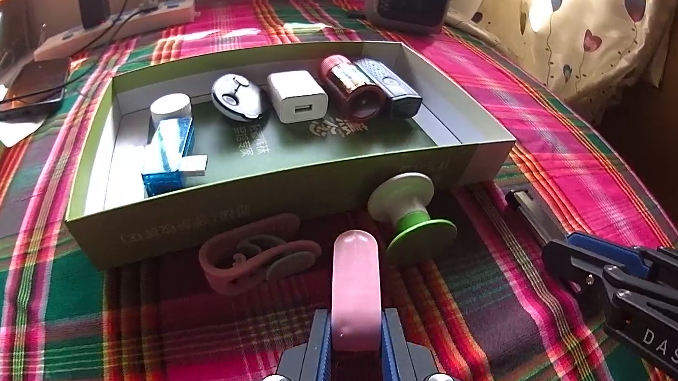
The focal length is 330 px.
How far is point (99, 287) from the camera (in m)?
0.118
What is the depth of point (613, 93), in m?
0.654
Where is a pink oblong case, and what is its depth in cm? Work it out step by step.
Location: (356, 284)
Edges: (332, 290), (380, 290)
Apparent size = 380 - 332 = 48 px
True size ≈ 1.7 cm
Distance = focal length * true size / apparent size = 330 * 1.7 / 48 = 11.7 cm
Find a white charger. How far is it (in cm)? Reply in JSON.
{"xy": [297, 94], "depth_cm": 19.3}
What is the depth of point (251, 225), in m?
0.133
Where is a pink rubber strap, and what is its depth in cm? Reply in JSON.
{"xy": [252, 261], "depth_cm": 12.3}
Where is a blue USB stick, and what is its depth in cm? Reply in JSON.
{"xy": [168, 157], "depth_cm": 14.9}
